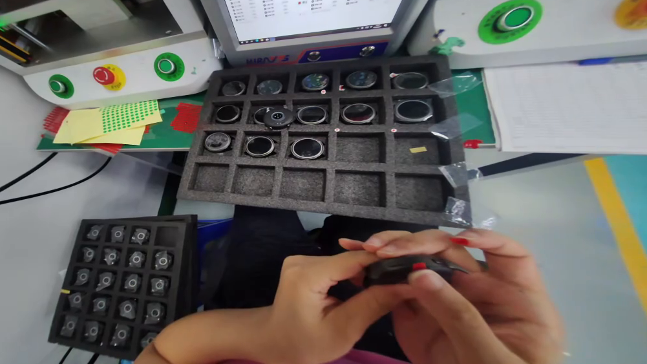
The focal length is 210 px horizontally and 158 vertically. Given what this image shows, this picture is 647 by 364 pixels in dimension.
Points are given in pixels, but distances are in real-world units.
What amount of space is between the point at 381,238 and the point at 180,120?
1.326 feet

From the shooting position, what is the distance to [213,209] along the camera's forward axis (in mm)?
1003

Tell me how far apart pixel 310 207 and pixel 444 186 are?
165mm

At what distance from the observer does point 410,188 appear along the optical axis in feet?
1.028

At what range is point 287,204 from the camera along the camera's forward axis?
0.894 feet

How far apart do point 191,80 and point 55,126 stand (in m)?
0.370

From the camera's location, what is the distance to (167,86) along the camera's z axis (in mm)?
301

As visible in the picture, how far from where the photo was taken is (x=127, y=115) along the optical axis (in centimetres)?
30.4

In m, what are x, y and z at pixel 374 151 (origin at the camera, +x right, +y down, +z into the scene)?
(0.065, -0.056, 0.323)

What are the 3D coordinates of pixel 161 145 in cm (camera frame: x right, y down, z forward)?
(-52.1, -16.1, 54.9)

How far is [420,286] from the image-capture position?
13.1cm

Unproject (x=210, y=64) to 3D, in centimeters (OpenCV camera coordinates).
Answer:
(-18.8, -27.3, 30.5)

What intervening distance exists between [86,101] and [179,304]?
615 millimetres

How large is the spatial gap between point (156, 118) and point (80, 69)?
0.591ft

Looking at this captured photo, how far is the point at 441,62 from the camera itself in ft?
1.140

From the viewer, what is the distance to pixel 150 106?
1.052ft

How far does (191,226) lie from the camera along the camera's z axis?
45.4cm

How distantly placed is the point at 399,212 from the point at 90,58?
599 mm
